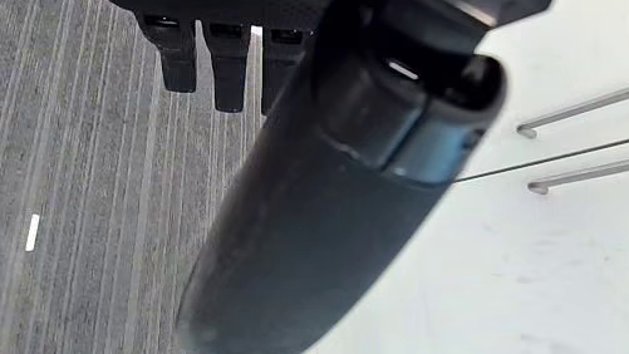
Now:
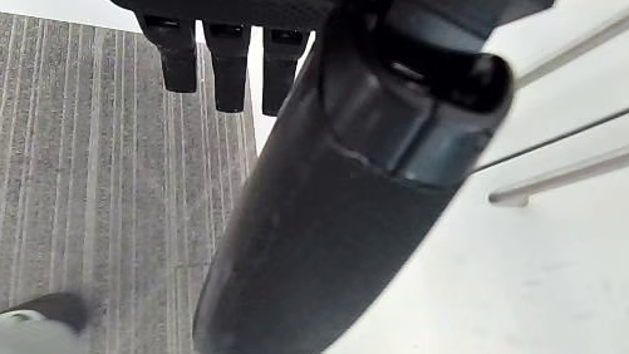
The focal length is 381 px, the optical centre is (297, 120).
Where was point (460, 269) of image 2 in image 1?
[490, 232]
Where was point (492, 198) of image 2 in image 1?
[532, 185]
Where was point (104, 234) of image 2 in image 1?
[159, 182]
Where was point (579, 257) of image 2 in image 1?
[579, 224]
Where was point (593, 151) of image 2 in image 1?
[600, 163]
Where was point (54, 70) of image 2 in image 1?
[126, 31]
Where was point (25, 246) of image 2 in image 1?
[94, 182]
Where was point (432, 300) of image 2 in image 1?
[462, 253]
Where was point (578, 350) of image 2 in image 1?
[570, 278]
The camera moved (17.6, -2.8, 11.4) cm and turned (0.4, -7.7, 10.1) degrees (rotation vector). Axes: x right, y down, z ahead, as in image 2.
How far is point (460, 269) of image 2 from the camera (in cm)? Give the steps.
Same point in image 1: (490, 232)
Lens distortion: small
Without the rotation = (490, 232) rotated by (-0.4, 7.7, -10.1) degrees = (579, 201)
Parallax in x = 579 - 460 = 119 px
Pixels from centre = 579 - 297 = 282 px
Depth = (focal length * move right - pixels from centre * move ahead) / parallax = (381 * 17.6 - 282 * 11.4) / 119 = (6705.6 - 3214.8) / 119 = 3490.8 / 119 = 29.3 cm
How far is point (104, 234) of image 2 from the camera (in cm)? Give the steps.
Same point in image 1: (159, 182)
Lens distortion: small
Without the rotation = (159, 182) rotated by (-0.4, 7.7, -10.1) degrees = (227, 200)
Parallax in x = 227 - 104 = 123 px
Pixels from centre = 227 - 297 = -70 px
Depth = (focal length * move right - pixels from centre * move ahead) / parallax = (381 * 17.6 - (-70) * 11.4) / 123 = (6705.6 - (-798)) / 123 = 7503.6 / 123 = 61.0 cm
